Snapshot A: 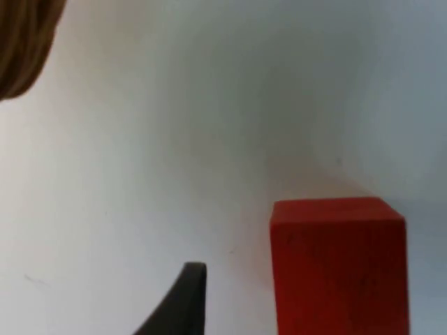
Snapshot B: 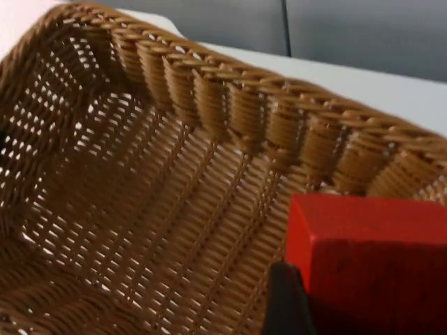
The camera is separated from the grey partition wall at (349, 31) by 515 mm.
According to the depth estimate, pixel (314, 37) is 539 mm from the camera.
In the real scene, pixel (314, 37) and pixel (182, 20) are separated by 179 mm, point to point.
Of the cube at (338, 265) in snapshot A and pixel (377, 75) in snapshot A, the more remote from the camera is pixel (377, 75) in snapshot A.
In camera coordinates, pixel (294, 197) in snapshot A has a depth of 206 mm.
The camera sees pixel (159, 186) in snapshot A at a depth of 216 mm.
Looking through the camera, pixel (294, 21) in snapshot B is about 533 mm away.
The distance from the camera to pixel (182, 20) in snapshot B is 578 mm.
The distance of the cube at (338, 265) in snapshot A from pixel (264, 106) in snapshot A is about 86 mm.
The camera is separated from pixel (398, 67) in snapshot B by 524 mm.
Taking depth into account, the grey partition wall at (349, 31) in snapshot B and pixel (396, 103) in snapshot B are 138 mm apart.
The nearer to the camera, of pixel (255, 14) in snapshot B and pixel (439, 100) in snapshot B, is pixel (439, 100) in snapshot B.
